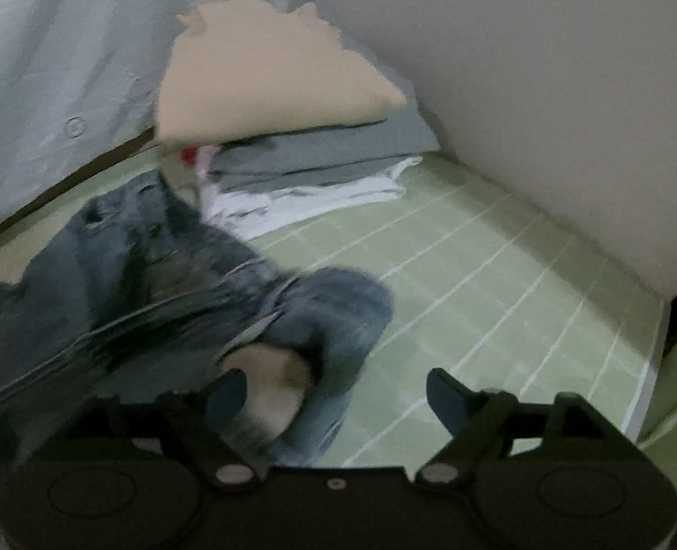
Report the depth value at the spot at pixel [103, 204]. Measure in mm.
306 millimeters
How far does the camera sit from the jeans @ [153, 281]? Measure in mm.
255 millimeters
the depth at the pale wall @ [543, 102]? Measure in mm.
309 millimeters
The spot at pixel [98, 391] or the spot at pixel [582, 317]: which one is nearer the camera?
the spot at pixel [98, 391]
